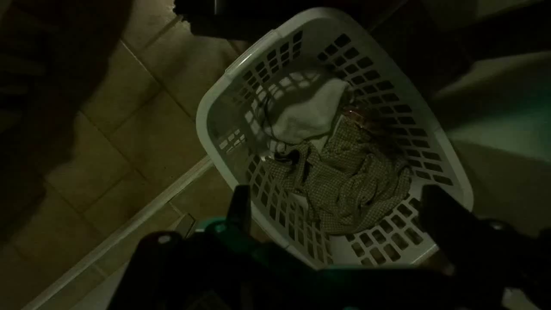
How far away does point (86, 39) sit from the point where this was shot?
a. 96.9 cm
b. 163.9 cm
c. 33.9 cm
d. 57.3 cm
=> a. 96.9 cm
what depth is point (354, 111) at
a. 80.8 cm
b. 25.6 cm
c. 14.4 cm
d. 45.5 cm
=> a. 80.8 cm
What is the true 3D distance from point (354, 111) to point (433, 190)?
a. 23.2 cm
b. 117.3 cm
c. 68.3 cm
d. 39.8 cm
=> c. 68.3 cm
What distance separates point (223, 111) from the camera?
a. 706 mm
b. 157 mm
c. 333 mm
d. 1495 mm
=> a. 706 mm
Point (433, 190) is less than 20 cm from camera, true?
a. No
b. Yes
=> b. Yes
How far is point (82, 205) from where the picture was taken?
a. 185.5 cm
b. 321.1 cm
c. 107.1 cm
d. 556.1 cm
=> c. 107.1 cm
